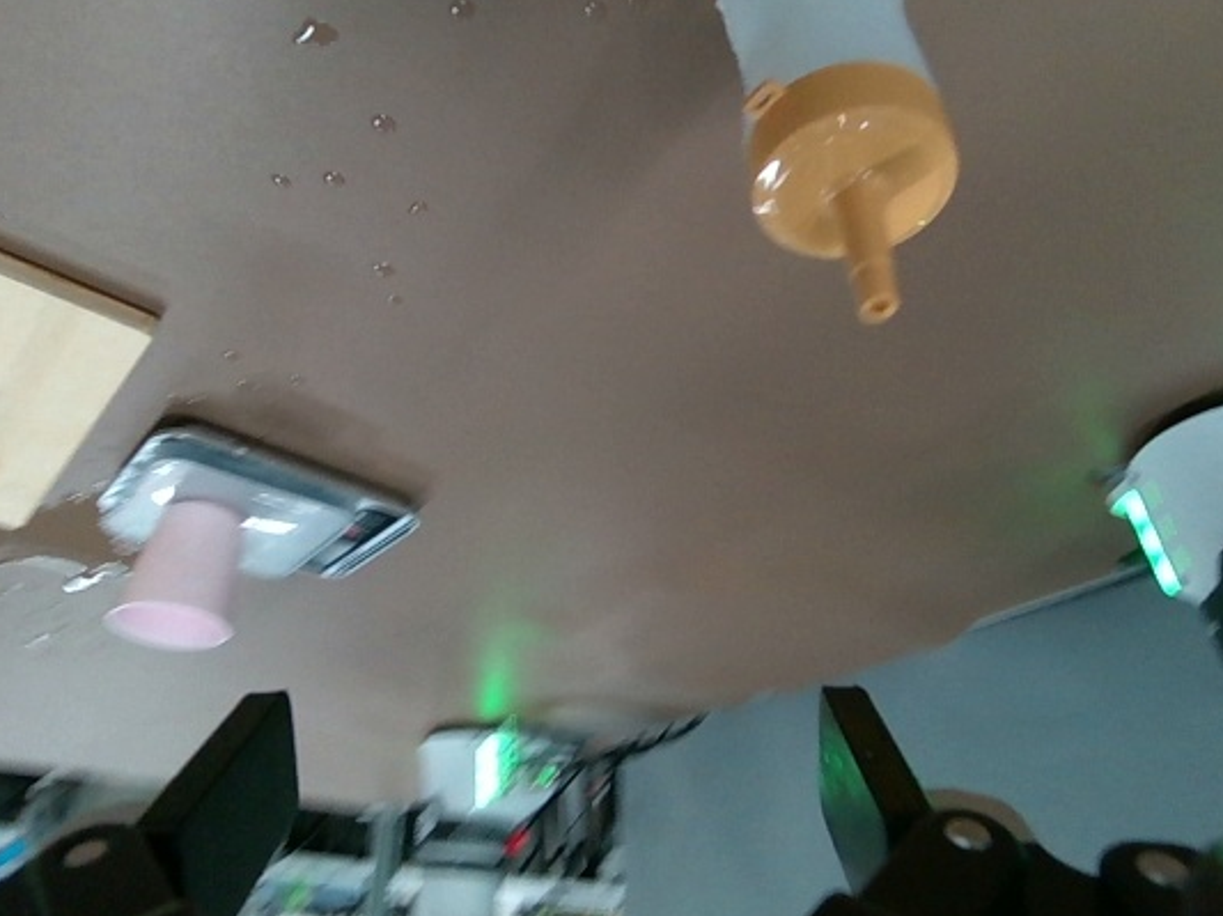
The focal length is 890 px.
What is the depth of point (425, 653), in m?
1.01
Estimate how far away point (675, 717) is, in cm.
122.6
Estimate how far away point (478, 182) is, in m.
0.44
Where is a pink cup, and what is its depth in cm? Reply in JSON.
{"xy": [182, 588], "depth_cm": 57.7}
